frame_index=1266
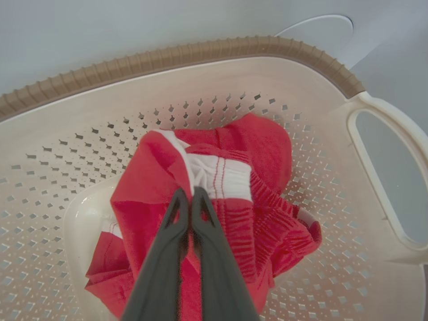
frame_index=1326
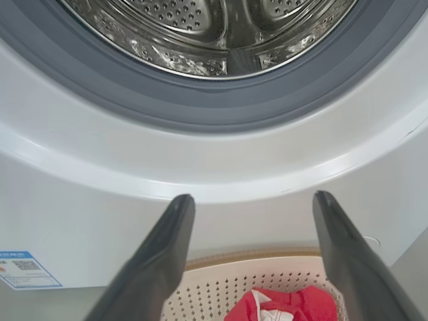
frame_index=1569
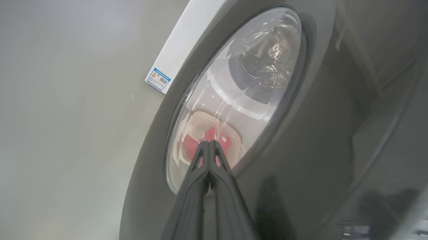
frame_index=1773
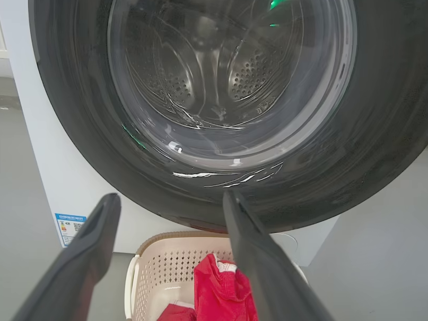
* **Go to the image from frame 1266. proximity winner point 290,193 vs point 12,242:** Point 12,242
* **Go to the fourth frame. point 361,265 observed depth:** 73.5 centimeters
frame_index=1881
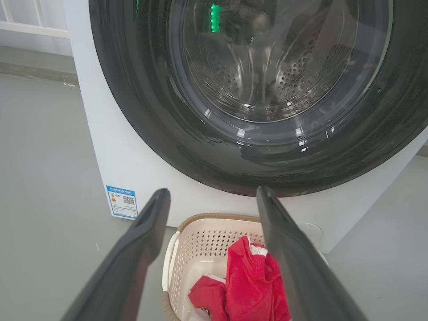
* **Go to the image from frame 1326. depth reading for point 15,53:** 24.0 centimeters
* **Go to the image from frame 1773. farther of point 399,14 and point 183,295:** Point 183,295
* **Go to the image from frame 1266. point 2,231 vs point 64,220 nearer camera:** Point 2,231
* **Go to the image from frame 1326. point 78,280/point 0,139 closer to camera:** Point 0,139
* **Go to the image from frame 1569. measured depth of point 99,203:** 49.3 centimeters
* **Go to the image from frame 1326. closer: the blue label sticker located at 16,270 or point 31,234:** Point 31,234
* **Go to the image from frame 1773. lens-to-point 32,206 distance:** 61.9 centimeters
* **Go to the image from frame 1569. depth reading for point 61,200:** 43.6 centimeters
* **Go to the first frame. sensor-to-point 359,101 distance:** 15.8 centimeters
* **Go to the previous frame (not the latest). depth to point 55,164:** 42.7 centimeters
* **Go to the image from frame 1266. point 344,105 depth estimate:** 16.9 centimeters
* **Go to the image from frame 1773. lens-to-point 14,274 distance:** 47.5 centimeters
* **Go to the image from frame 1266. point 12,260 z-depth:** 15.0 centimeters
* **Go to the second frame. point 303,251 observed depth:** 36.9 centimeters
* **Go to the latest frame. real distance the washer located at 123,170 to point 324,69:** 41.9 centimeters
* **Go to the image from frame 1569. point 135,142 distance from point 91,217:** 28.2 centimeters
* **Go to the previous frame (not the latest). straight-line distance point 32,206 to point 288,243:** 64.4 centimeters
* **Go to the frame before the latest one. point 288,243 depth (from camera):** 55.2 centimeters
